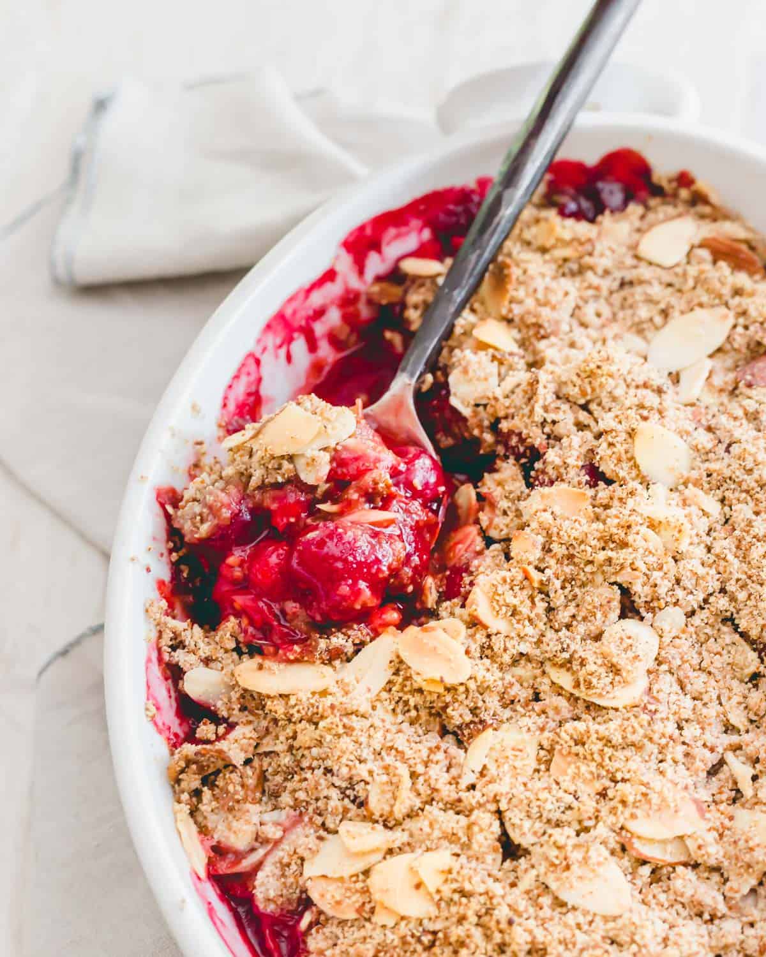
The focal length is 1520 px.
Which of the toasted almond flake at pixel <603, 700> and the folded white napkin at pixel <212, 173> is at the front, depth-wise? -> From the camera's viewpoint, the closer of the toasted almond flake at pixel <603, 700> and the folded white napkin at pixel <212, 173> is the toasted almond flake.
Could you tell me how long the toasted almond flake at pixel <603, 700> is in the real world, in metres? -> End to end, the toasted almond flake at pixel <603, 700> spans about 0.022 m.
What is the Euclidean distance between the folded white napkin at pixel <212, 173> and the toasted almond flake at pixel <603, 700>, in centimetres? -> The actual distance between the folded white napkin at pixel <212, 173> and the toasted almond flake at pixel <603, 700> is close to 22.6 cm.
